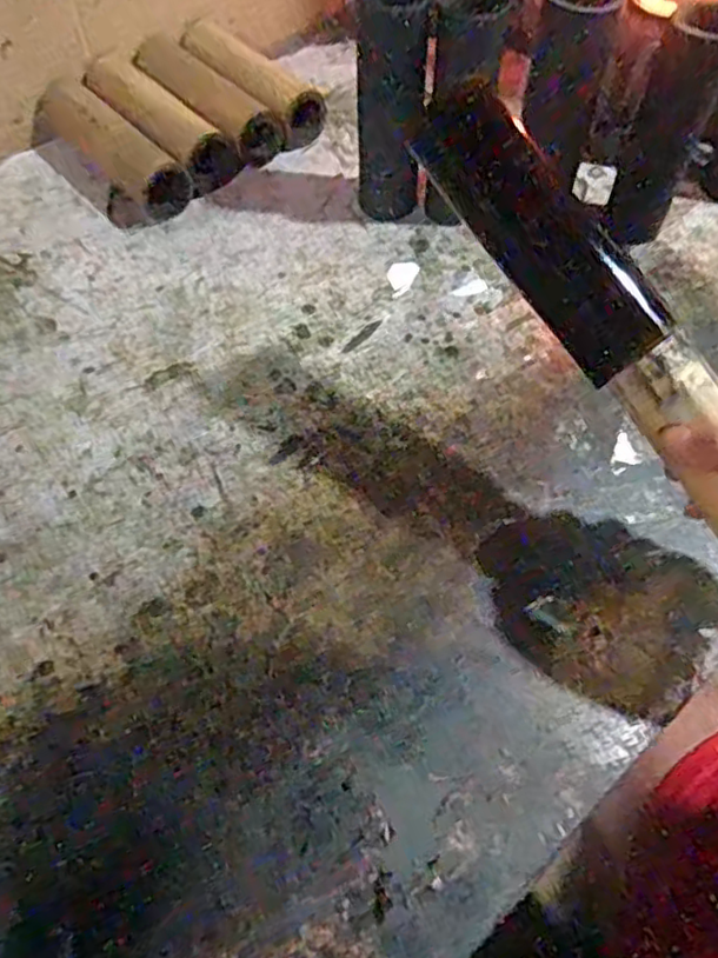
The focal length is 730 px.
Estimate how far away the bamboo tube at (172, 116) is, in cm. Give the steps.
Edges: (99, 57), (230, 181)
Physical size ≈ 17.3 cm
Size in pixels = √((230 - 99)² + (181 - 57)²) = 180 px
Depth = focal length × physical size / size in pixels = 730 × 17.3 / 180 = 70.2 cm
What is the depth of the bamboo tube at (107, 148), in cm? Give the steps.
Edges: (47, 88), (184, 209)
Physical size ≈ 16.9 cm
Size in pixels = √((184 - 47)² + (209 - 88)²) = 183 px
Depth = focal length × physical size / size in pixels = 730 × 16.9 / 183 = 67.4 cm
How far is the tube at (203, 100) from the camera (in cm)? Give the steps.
Edges: (147, 38), (277, 155)
Physical size ≈ 17.0 cm
Size in pixels = √((277 - 147)² + (155 - 38)²) = 175 px
Depth = focal length × physical size / size in pixels = 730 × 17.0 / 175 = 70.9 cm
